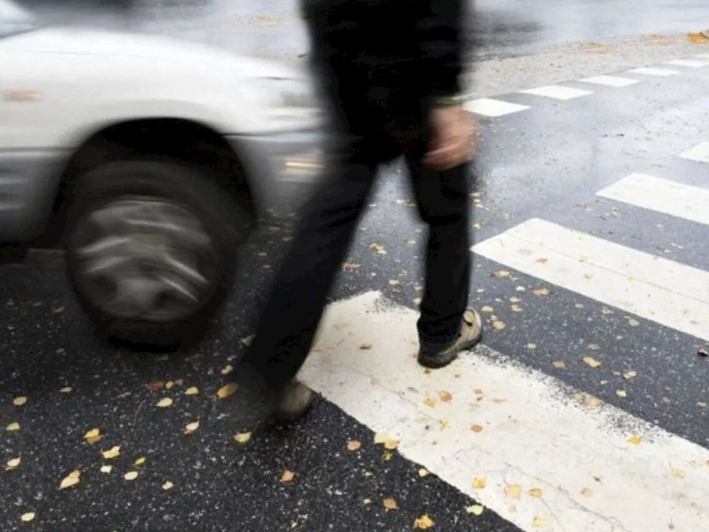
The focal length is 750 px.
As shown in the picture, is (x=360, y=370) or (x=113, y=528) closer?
(x=113, y=528)

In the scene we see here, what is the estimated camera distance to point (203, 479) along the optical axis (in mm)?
2746

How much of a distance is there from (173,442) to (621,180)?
4385mm

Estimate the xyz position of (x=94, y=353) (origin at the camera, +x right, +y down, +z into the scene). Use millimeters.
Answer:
(-1213, 410, 3502)

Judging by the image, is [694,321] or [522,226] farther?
[522,226]

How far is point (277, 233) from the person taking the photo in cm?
466

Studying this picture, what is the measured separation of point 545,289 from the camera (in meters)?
4.18

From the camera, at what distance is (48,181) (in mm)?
3257

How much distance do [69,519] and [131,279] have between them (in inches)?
47.0

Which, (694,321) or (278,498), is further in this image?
(694,321)

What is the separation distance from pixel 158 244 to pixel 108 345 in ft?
1.88

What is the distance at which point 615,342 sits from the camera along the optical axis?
12.0ft

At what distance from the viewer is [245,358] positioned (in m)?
2.94

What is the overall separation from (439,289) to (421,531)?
1.04 meters

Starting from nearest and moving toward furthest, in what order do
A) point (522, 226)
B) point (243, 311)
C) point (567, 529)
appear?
point (567, 529) → point (243, 311) → point (522, 226)

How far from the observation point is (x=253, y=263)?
4.34 meters

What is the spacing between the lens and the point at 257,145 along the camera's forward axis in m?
3.30

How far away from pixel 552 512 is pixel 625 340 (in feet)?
4.43

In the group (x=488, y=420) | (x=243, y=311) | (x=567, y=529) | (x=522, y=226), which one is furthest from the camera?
(x=522, y=226)

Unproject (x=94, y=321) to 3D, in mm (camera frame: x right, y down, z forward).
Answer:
(-1262, 270, 3634)

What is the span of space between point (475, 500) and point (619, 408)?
888 millimetres

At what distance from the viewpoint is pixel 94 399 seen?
3.19m

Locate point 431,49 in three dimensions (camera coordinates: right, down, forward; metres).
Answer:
(0.26, -0.72, 2.49)
